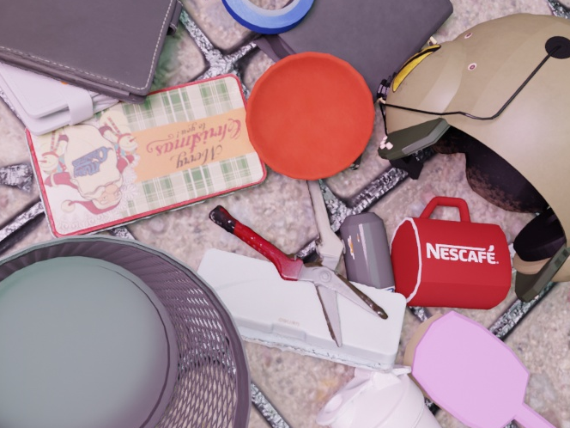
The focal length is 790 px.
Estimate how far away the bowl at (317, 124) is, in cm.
75.2
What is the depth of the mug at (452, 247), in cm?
79.9
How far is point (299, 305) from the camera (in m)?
0.698
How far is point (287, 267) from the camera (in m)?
0.740
